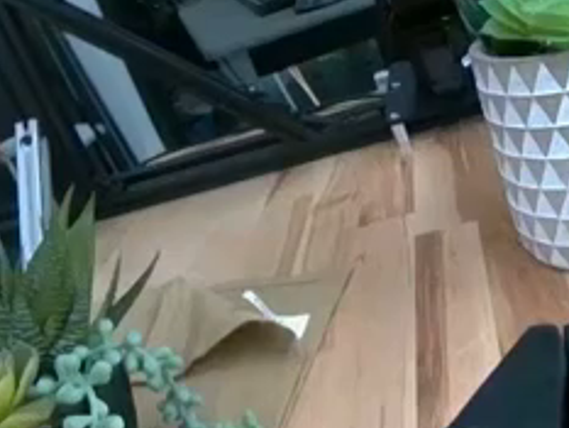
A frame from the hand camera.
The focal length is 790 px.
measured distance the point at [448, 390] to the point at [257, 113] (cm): 43
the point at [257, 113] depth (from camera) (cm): 76
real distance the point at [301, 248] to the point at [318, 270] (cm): 4
